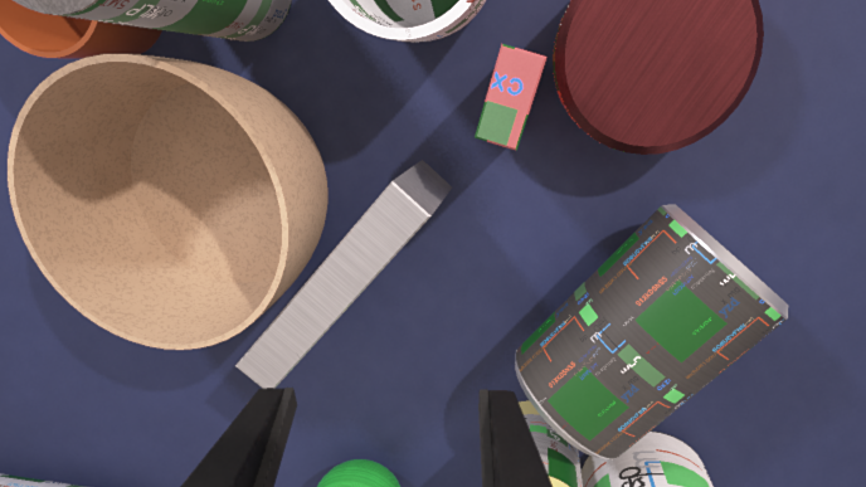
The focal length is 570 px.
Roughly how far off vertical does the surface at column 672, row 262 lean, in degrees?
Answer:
About 46°.
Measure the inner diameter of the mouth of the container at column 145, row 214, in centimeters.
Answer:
About 12.6 cm.
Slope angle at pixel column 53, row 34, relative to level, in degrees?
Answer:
About 88°.
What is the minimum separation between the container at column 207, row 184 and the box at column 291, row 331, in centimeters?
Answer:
About 0.6 cm.
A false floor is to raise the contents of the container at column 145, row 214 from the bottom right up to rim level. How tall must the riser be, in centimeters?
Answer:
About 7.0 cm.
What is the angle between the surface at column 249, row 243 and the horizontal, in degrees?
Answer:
About 0°.
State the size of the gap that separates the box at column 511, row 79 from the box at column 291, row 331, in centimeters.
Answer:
About 3.6 cm.
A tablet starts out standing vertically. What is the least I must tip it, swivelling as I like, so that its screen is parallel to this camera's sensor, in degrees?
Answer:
About 72°.
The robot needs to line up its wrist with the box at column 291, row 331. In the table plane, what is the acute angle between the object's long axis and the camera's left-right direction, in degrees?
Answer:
About 49°.
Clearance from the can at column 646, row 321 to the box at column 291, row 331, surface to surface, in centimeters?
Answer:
About 7.9 cm.
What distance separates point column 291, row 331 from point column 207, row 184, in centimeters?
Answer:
About 11.2 cm.
